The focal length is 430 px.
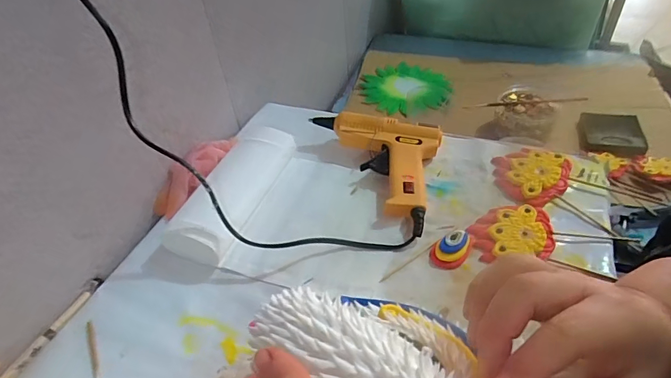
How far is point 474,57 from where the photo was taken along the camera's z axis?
1092 millimetres

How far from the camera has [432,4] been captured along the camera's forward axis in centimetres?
99.1

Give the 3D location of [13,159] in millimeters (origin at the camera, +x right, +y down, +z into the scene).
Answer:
(-218, -19, 308)

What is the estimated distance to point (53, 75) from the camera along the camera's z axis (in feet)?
1.04

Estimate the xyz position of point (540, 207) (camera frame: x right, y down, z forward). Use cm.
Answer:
(20.1, 1.8, 40.4)

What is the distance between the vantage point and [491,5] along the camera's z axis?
0.94 m

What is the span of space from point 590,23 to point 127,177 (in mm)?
1064

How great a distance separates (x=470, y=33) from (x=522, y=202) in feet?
2.47

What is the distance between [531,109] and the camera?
0.71m

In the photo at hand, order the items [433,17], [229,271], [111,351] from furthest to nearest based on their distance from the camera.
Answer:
1. [433,17]
2. [229,271]
3. [111,351]

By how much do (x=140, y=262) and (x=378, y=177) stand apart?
0.791ft

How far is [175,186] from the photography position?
0.44 m

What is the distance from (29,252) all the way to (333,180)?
0.869ft

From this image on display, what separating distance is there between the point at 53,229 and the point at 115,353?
107 millimetres

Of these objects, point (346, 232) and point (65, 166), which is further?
point (346, 232)

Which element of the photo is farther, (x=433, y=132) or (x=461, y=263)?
(x=433, y=132)

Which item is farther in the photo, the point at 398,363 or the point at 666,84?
the point at 666,84

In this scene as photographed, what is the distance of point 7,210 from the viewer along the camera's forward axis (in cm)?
31.0

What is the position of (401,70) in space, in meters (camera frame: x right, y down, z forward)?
(0.140, -0.249, 0.899)

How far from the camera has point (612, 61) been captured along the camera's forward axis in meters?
0.91

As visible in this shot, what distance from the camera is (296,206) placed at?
43.1 cm

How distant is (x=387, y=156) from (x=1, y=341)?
358 mm

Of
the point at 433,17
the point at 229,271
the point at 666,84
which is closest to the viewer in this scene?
the point at 229,271
